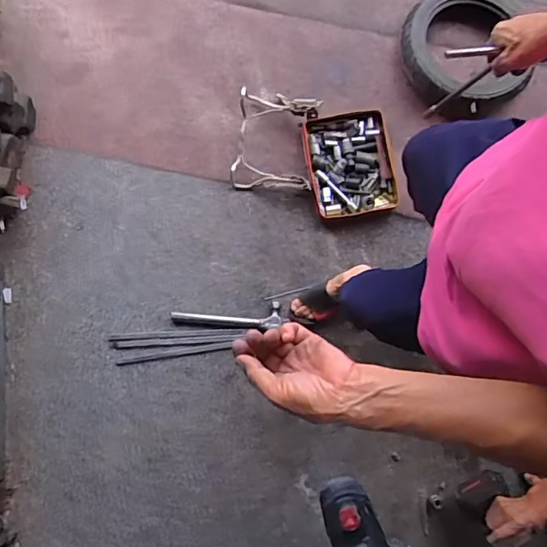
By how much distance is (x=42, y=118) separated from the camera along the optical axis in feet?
4.55

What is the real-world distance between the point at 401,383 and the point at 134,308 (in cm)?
100.4

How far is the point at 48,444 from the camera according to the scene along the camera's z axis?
1278mm

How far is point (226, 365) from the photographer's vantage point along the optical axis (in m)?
1.32

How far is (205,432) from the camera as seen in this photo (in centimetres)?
130.5

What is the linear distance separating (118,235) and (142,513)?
2.308 ft

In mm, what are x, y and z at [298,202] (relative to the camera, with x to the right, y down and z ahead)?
(70, -200, 1436)

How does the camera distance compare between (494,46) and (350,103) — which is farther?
(350,103)

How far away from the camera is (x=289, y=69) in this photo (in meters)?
1.47

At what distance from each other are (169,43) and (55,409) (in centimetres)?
103.0

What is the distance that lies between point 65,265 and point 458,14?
53.10 inches

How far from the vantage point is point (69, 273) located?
1.34 metres

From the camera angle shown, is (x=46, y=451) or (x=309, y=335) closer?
(x=309, y=335)

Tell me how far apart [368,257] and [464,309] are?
0.89 m

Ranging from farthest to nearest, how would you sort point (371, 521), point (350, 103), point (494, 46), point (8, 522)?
1. point (350, 103)
2. point (8, 522)
3. point (371, 521)
4. point (494, 46)

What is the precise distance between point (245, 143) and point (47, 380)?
2.640 ft

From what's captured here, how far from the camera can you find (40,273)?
133.0cm

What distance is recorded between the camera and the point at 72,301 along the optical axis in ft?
4.35

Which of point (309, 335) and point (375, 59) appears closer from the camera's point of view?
point (309, 335)

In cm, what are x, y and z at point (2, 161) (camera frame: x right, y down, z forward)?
(-67.3, -27.8, 127.3)

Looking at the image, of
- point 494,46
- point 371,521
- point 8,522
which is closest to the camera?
point 494,46

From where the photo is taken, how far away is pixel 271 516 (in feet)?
4.24

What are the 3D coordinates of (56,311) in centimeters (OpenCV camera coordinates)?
(-55.6, 9.7, 131.6)
